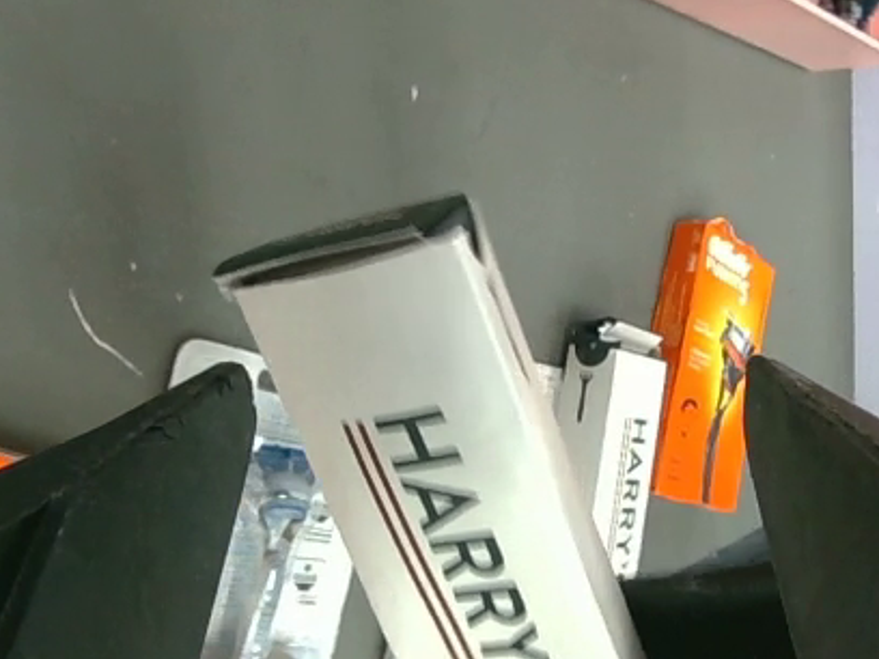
**If I nudge the orange pack near <716, 283> horizontally to increase its separation from the gripper, does it move left or right?**
right

**If a printed copy of the photo were rotated by 180 degrees twice, where would the white box near <610, 399> be, left or right?**
right

